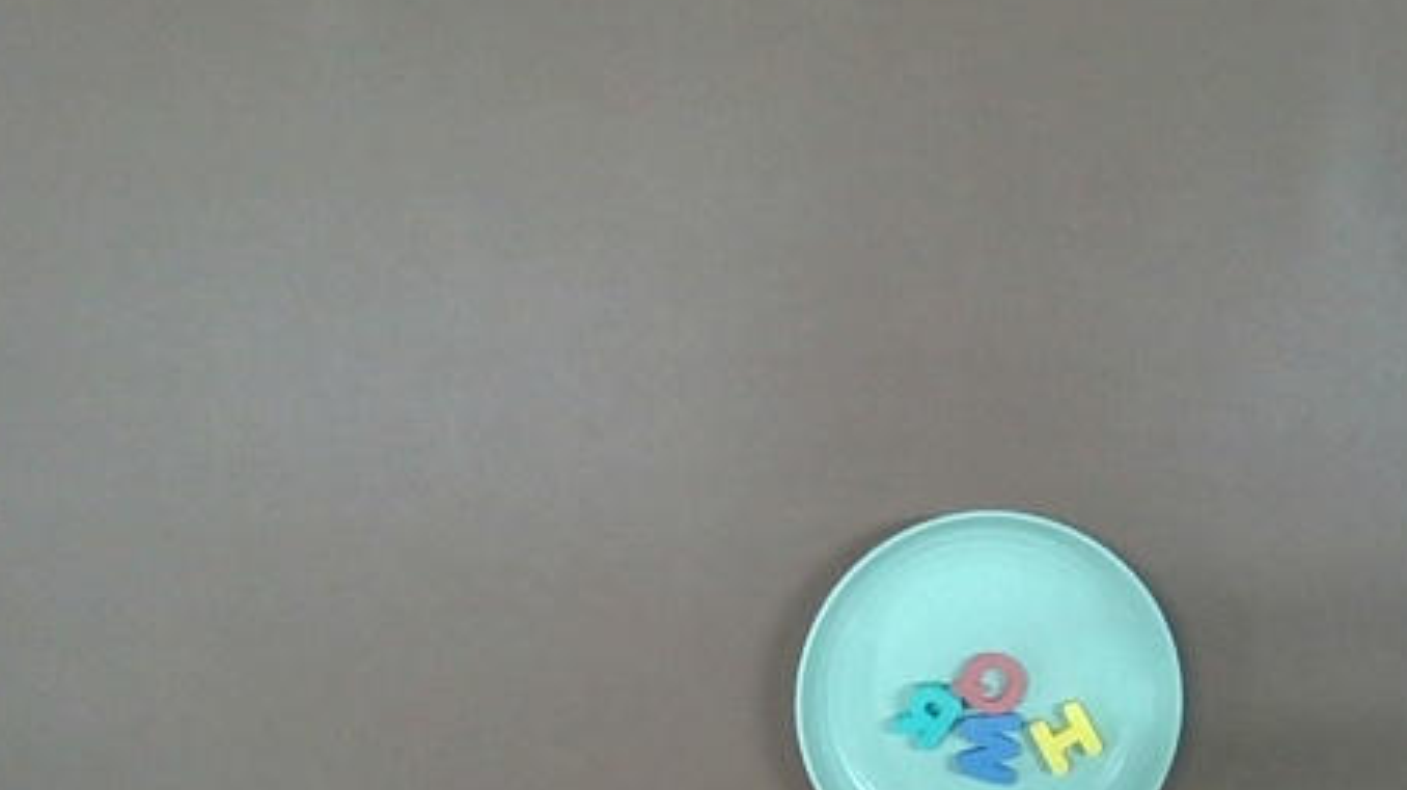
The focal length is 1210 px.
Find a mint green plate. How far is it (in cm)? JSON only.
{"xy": [978, 580], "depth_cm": 63.6}
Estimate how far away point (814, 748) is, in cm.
62.8
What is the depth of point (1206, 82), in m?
0.620
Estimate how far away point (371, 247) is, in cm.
62.8
